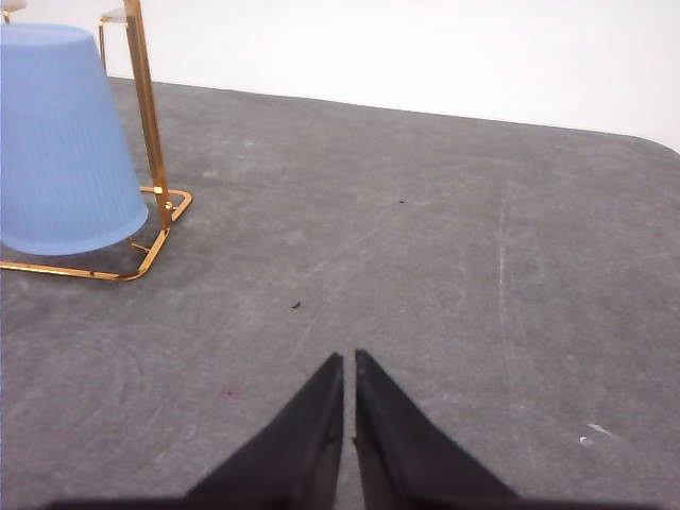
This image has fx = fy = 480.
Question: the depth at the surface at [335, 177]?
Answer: 48.2 cm.

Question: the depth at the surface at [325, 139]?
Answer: 56.4 cm.

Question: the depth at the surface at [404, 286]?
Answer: 34.3 cm.

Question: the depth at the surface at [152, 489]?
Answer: 20.7 cm.

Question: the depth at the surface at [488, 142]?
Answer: 60.9 cm.

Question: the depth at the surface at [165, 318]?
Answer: 29.4 cm.

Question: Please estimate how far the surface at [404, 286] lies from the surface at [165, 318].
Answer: 16.0 cm.

